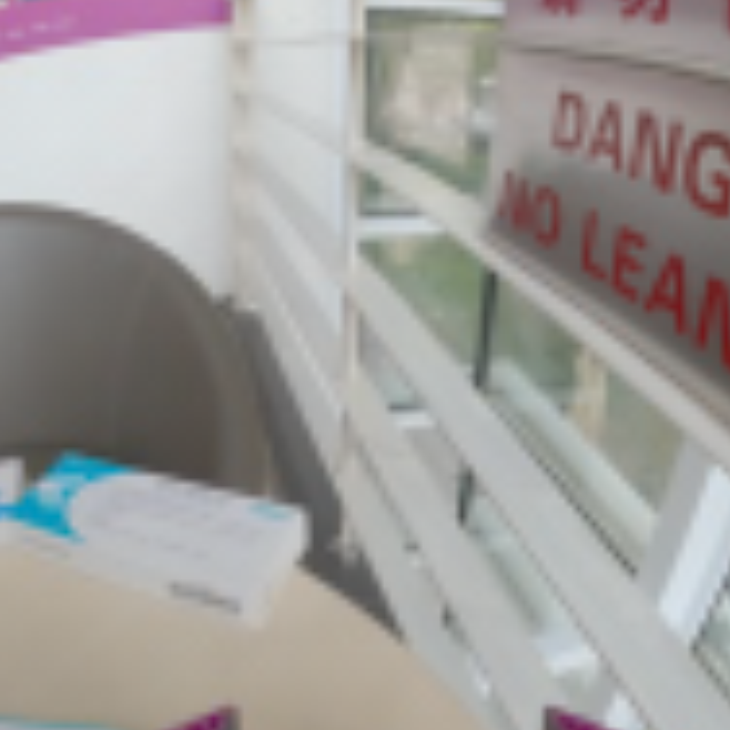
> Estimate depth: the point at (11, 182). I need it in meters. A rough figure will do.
1.8 metres
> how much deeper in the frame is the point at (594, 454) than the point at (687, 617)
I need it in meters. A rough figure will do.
0.7 metres
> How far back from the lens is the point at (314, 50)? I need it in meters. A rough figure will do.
2.0 metres
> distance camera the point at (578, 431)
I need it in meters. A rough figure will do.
2.4 metres
